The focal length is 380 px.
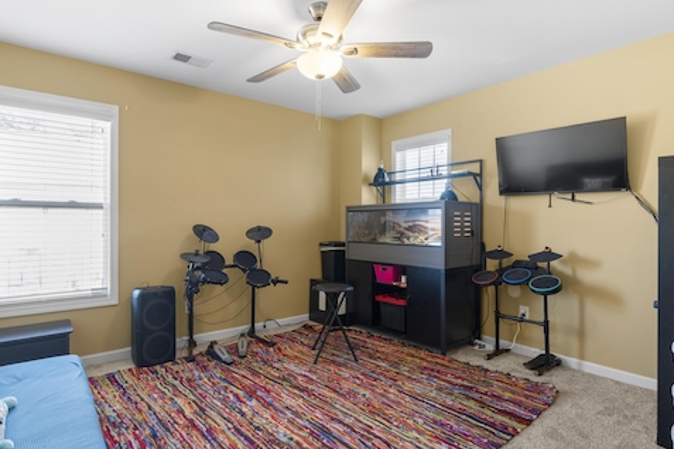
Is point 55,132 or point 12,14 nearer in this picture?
point 12,14

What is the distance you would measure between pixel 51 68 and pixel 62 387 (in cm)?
249

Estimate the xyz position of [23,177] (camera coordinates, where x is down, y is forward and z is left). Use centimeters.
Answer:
(-37, 281, 248)

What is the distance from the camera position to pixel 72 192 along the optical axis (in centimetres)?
303

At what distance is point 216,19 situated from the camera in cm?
240

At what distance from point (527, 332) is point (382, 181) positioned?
2172mm

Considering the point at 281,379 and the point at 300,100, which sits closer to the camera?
the point at 281,379

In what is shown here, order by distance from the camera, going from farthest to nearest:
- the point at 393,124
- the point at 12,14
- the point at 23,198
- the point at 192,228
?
the point at 393,124
the point at 192,228
the point at 23,198
the point at 12,14

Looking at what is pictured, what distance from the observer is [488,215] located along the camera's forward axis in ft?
12.7

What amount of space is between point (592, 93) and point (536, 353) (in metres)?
2.26

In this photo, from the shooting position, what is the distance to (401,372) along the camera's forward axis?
10.4 ft

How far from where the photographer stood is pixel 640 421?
97.4 inches

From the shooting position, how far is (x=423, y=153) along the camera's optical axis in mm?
4432

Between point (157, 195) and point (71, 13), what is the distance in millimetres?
1605

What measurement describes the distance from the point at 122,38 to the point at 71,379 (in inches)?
91.5

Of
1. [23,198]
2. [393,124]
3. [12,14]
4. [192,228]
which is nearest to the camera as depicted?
[12,14]

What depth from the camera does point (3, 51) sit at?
2666 millimetres

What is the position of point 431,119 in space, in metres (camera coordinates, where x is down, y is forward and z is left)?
(-1.20, 4.28, -1.06)

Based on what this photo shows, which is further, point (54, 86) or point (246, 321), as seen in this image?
point (246, 321)

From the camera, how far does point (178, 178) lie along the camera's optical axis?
142 inches

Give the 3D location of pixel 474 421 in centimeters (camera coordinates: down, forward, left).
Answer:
(120, 242, -83)

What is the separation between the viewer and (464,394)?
277cm

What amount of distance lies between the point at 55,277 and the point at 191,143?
1658mm
